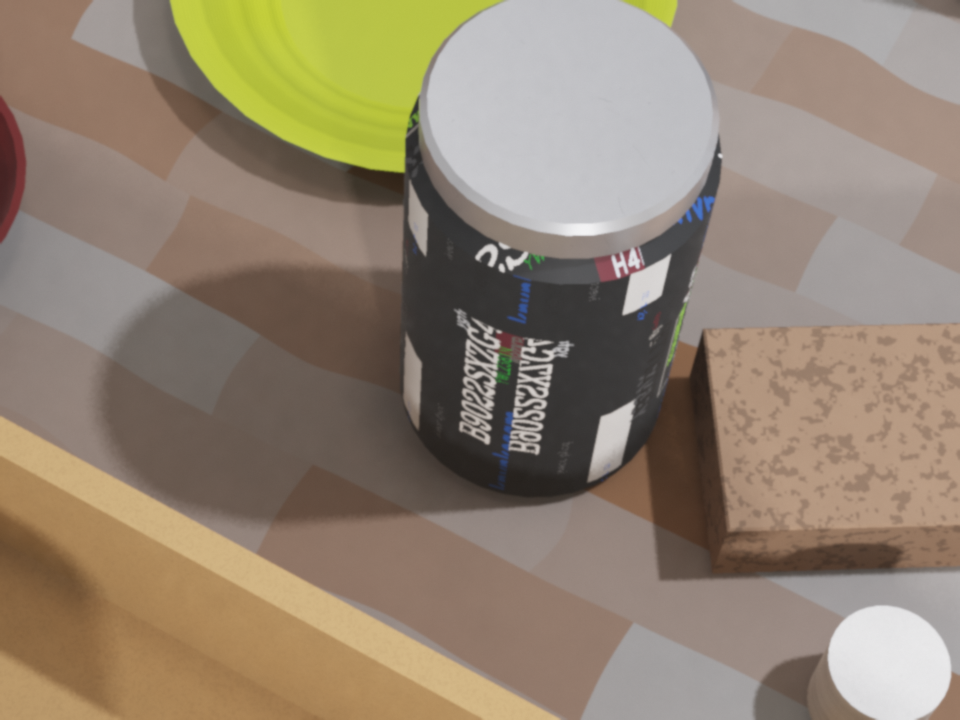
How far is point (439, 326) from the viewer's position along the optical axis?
22.59 inches

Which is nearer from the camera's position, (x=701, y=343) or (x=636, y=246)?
(x=636, y=246)

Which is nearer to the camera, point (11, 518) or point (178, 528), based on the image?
point (178, 528)

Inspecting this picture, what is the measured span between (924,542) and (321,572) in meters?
0.18

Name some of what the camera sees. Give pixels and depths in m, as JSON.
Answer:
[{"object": "cylinder", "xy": [880, 669], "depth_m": 0.586}]

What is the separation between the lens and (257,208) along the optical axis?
0.69 metres

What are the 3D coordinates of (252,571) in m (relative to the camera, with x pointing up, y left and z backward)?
(-0.057, 0.061, -0.547)

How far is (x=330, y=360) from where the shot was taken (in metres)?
0.67

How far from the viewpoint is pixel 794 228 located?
69.9cm

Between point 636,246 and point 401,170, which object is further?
point 401,170

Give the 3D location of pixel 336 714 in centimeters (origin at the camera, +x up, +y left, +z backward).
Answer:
(-10.2, 4.1, -59.2)

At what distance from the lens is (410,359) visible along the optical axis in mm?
616

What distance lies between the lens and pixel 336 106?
70.4cm

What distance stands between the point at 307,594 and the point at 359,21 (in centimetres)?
25.9

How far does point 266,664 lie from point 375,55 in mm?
237

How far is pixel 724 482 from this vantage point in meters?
0.61

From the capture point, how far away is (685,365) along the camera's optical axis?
670 mm

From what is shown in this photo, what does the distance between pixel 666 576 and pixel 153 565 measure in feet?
0.53
